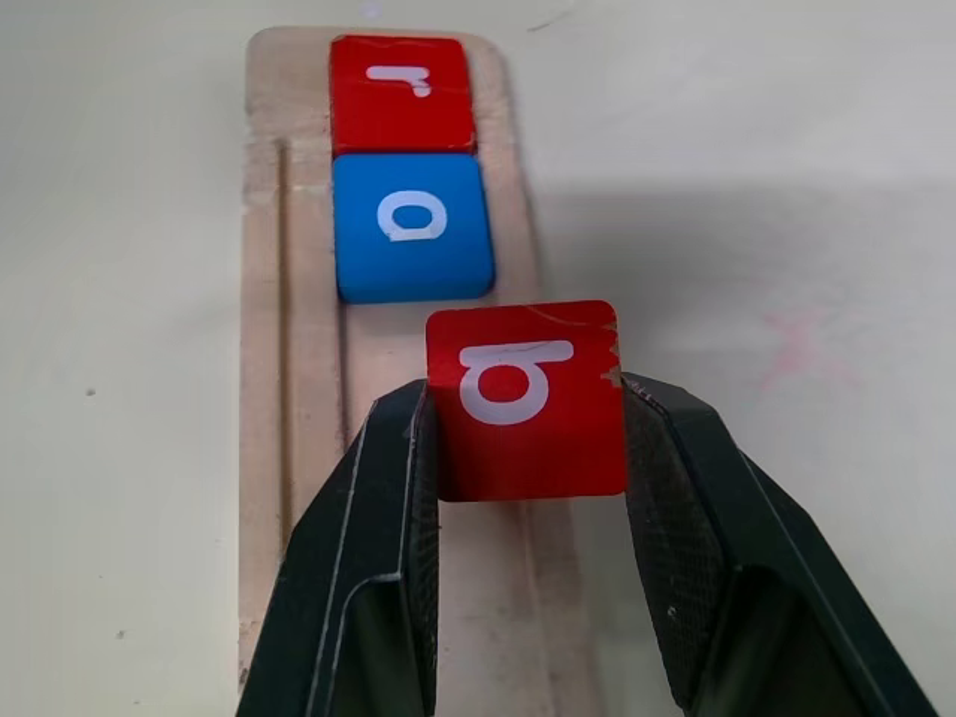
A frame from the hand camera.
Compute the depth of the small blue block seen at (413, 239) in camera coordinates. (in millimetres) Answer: It's about 135 millimetres away.
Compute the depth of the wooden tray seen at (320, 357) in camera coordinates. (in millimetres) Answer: It's about 132 millimetres away.
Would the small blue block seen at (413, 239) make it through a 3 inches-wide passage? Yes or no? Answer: Yes
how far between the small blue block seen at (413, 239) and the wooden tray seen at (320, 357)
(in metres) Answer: Approximately 0.034 metres.
